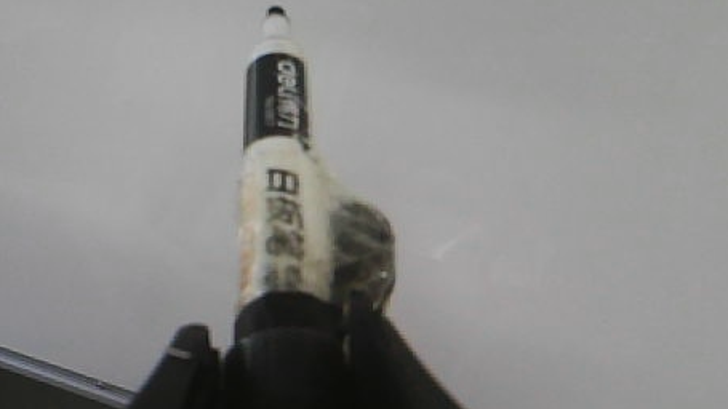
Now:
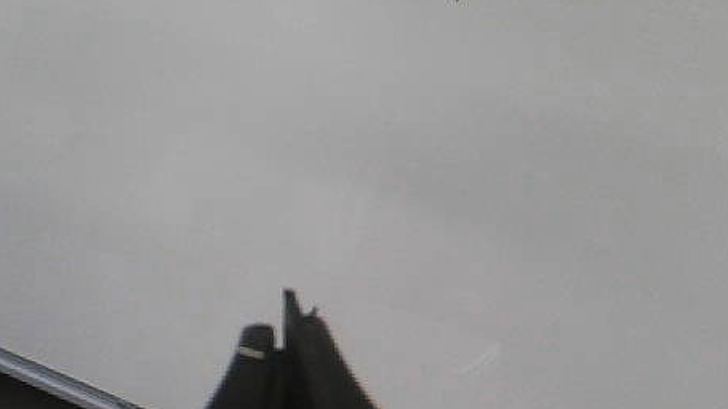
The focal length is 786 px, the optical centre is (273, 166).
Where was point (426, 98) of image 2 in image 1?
[385, 86]
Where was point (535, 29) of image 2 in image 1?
[499, 12]
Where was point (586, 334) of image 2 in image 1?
[563, 313]
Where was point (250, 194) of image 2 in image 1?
[207, 185]
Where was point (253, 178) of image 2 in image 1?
[209, 169]
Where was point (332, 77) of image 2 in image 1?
hidden
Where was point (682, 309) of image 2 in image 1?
[660, 288]
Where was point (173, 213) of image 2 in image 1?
[129, 205]
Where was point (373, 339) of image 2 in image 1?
hidden
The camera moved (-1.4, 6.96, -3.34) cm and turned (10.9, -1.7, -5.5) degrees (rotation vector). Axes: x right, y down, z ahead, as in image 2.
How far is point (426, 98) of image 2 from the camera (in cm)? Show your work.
Same point in image 1: (385, 86)
Lens distortion: small
With the camera's turn undone = (385, 86) rotated by (-10.9, 1.7, 5.5) degrees = (409, 248)
Parallax in y = 248 - 98 = 150 px
Pixels from centre = 248 - 166 = 82 px
Depth = (focal length * move down - pixels from centre * move ahead) / parallax = (786 * 6.96 - 82 * (-3.34)) / 150 = (5470.56 - (-273.88)) / 150 = 5744.44 / 150 = 38.3 cm
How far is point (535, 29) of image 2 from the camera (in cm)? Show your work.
Same point in image 1: (499, 12)
Lens distortion: small
With the camera's turn undone = (499, 12) rotated by (-10.9, 1.7, 5.5) degrees = (527, 186)
Parallax in y = 186 - 29 = 157 px
Pixels from centre = 186 - 166 = 20 px
Depth = (focal length * move down - pixels from centre * move ahead) / parallax = (786 * 6.96 - 20 * (-3.34)) / 157 = (5470.56 - (-66.8)) / 157 = 5537.36 / 157 = 35.3 cm
